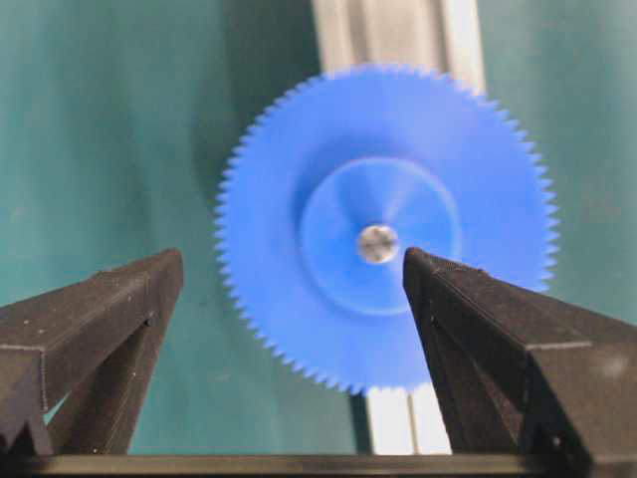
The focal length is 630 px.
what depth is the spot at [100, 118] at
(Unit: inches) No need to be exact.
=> 10 in
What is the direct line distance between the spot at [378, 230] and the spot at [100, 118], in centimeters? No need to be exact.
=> 13 cm
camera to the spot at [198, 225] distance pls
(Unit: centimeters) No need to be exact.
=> 25 cm
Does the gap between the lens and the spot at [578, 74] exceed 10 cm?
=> Yes
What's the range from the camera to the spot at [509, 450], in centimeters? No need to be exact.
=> 12 cm
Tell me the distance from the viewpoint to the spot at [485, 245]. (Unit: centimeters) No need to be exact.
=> 18 cm
